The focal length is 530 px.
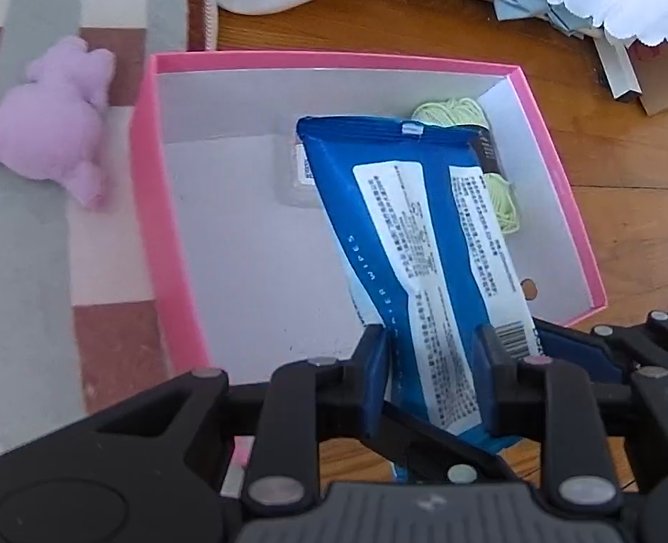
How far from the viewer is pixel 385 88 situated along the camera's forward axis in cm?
36.0

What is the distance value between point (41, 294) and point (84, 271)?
0.107 ft

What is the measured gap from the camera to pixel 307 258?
37.9cm

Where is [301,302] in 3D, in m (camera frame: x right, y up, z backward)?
(-0.023, -0.022, -0.369)

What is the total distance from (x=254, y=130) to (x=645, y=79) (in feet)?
1.922

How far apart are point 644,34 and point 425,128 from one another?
0.354m

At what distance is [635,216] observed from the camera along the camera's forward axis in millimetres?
586

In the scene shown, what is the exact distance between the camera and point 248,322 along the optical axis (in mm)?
348

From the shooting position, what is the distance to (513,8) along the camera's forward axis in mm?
511

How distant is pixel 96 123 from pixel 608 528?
1.105ft

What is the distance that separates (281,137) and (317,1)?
0.510ft

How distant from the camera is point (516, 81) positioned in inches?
14.92

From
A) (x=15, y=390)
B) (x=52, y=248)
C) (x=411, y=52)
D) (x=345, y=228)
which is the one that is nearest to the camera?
(x=345, y=228)

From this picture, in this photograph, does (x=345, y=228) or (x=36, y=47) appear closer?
(x=345, y=228)

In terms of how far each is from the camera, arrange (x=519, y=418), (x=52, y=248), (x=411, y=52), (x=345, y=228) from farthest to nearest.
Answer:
(x=411, y=52), (x=52, y=248), (x=345, y=228), (x=519, y=418)

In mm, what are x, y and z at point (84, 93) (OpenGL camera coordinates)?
(-166, 108, -303)

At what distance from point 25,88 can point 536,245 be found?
1.286 ft

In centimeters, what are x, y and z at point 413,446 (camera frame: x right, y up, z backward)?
(1.8, -4.3, -12.3)

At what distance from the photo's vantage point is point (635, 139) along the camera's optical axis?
63.0 cm

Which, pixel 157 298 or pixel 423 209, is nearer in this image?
pixel 423 209

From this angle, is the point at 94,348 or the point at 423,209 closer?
the point at 423,209

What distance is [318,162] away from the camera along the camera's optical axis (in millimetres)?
155

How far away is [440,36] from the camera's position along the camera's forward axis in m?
0.504
